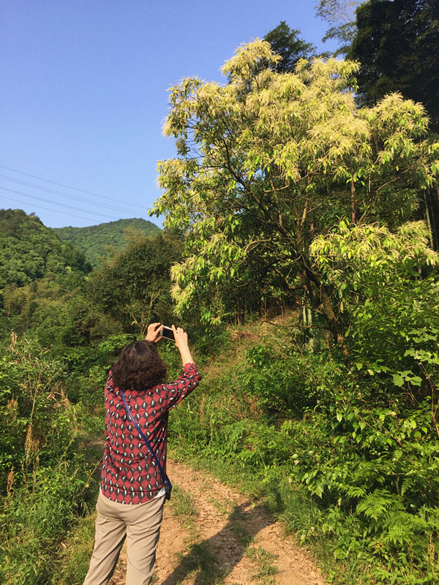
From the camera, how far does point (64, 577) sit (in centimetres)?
286

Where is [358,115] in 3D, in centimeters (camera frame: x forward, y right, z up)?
(712, 245, 312)

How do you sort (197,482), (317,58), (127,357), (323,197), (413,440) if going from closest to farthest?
1. (127,357)
2. (413,440)
3. (197,482)
4. (323,197)
5. (317,58)

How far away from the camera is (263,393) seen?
566cm

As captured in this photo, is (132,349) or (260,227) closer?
(132,349)

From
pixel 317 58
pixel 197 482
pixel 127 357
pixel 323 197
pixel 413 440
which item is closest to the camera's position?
pixel 127 357

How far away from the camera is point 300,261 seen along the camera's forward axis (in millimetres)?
5223

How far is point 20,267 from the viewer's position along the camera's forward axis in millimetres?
52969

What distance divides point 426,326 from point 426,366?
1.32 feet

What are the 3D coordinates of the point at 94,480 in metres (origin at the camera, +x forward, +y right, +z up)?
(4.22, -1.30, -1.96)

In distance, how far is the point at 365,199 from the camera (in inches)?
290

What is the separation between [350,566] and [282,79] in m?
5.83

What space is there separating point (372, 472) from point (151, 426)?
2007mm

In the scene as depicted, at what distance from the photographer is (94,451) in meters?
5.22

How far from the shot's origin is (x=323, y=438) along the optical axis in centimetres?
398

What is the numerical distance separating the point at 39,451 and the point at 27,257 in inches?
2296

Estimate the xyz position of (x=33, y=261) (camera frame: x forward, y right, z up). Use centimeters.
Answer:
(5616, -2581, 431)

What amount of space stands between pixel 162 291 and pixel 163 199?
27.5 ft

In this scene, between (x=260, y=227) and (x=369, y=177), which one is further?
(x=369, y=177)

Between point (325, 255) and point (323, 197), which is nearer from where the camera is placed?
point (325, 255)

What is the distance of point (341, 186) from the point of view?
7.70m

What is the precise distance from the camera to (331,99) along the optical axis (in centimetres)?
692

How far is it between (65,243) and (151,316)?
6014 cm
